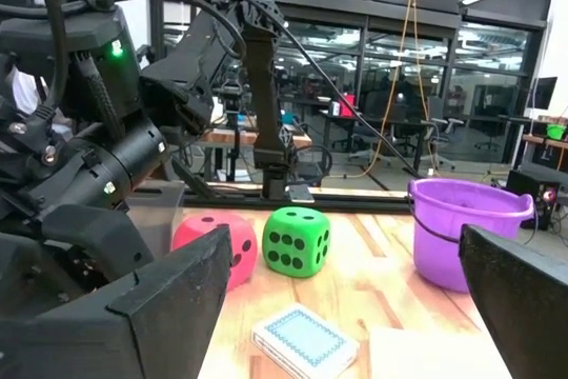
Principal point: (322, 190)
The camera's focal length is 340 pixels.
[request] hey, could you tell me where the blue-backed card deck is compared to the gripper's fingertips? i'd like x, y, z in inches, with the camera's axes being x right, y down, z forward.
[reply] (-0.6, 5.5, 8.6)
